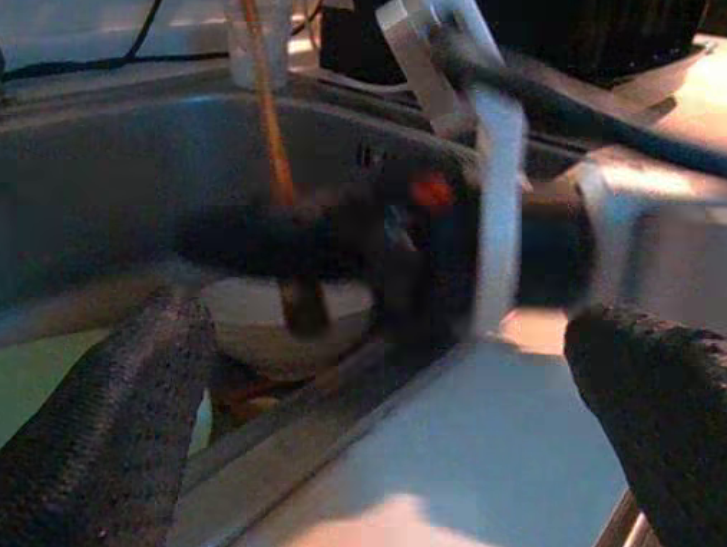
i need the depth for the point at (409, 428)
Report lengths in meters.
0.191 meters
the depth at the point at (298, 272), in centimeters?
22.0 centimeters
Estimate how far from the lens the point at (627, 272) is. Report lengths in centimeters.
18.5 centimeters
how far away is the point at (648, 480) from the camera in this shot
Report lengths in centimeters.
8.1 centimeters
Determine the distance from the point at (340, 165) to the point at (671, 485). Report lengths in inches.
18.1 inches
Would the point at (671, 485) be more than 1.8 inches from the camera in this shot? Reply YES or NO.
YES
